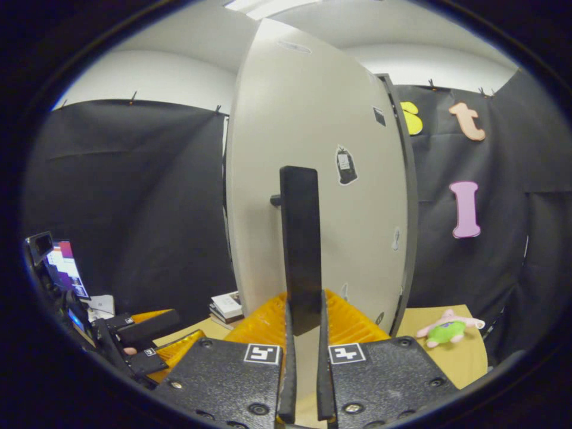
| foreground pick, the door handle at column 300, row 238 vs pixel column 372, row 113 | The door handle at column 300, row 238 |
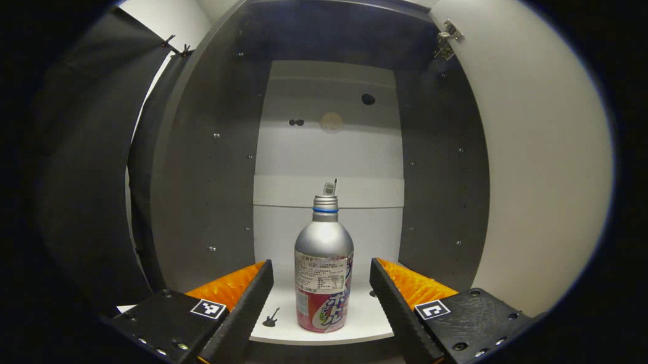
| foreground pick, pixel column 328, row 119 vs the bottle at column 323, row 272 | The bottle at column 323, row 272 |
